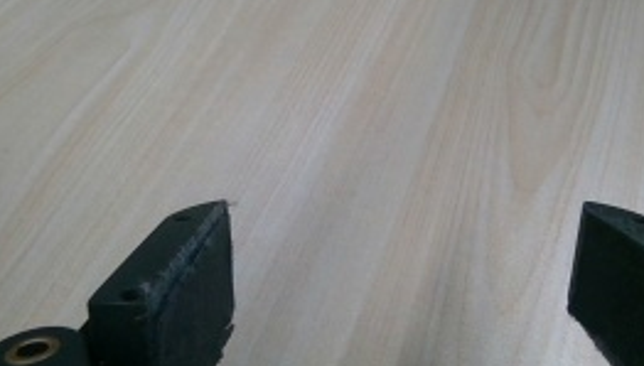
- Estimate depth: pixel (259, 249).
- 16.2 cm.
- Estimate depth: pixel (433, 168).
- 17.8 cm.
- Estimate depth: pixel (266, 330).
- 14.7 cm.
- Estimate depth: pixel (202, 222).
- 8.9 cm.
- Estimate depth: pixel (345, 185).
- 17.5 cm.
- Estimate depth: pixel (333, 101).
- 19.6 cm.
